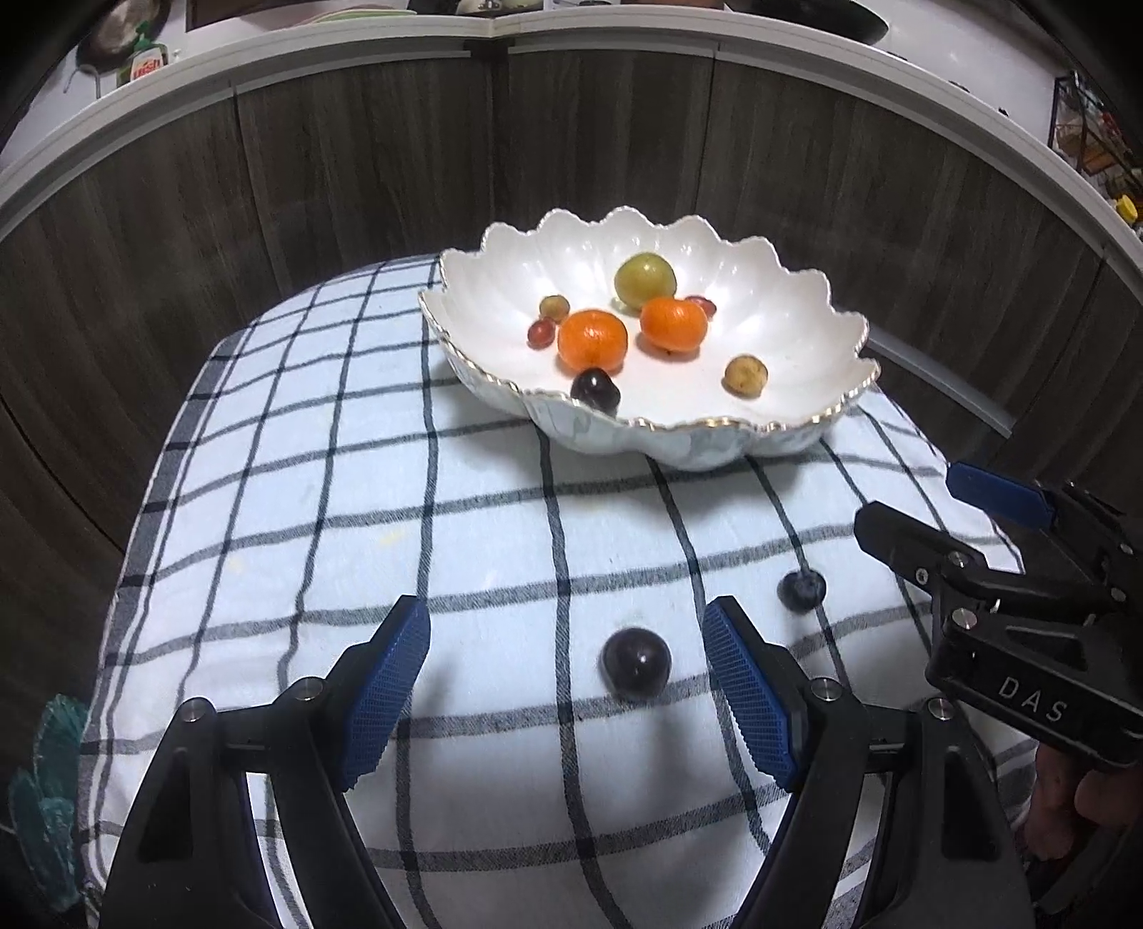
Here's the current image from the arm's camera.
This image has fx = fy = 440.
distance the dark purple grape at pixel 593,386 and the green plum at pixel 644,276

12.7 centimetres

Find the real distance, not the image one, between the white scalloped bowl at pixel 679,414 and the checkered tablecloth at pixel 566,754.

19.2 centimetres

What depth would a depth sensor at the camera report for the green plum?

29.5 centimetres

